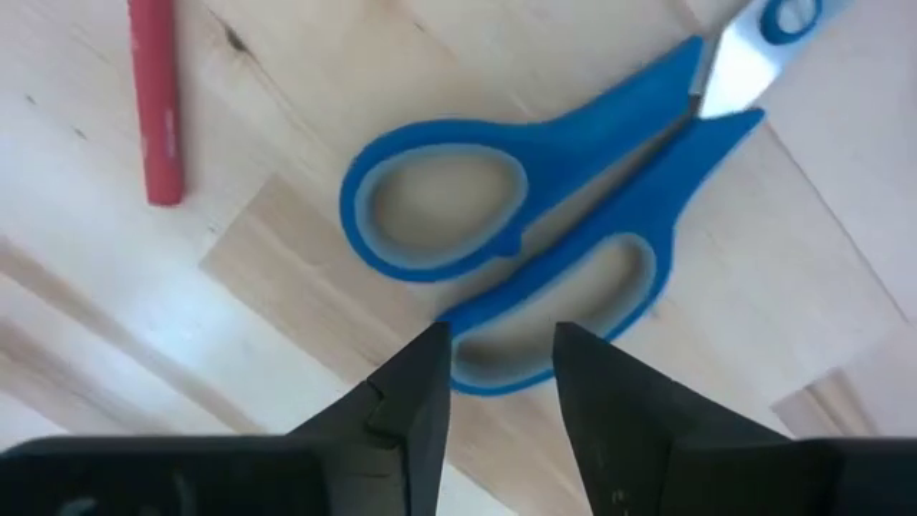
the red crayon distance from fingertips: 3.9 inches
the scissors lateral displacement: Right 0.7 inches
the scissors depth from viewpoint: 4.6 inches
